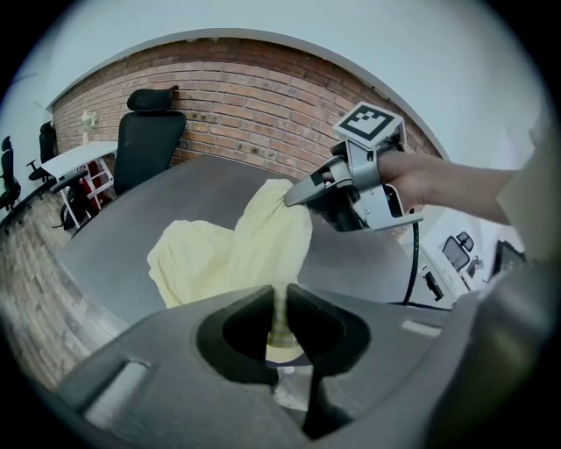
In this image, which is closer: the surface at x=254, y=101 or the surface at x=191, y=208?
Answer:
That's the surface at x=191, y=208.
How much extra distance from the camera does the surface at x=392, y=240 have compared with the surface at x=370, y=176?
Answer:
I'd say 0.46m.
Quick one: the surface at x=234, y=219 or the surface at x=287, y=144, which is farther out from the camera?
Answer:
The surface at x=287, y=144 is further away.
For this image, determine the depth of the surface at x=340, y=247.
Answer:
The depth is 0.39m.
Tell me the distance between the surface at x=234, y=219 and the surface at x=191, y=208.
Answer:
Roughly 0.12m in a straight line.
